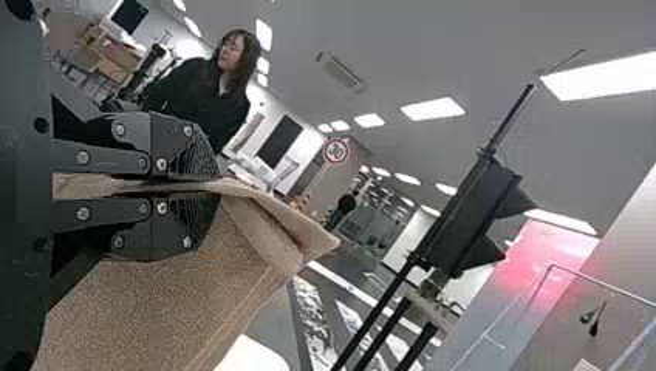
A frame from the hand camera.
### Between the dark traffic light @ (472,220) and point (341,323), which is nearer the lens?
dark traffic light @ (472,220)

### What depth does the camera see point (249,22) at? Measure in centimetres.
558.1

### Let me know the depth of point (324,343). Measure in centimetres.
305.1

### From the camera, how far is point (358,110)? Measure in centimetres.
642.5

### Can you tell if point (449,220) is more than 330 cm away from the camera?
No.

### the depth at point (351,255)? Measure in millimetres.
7356

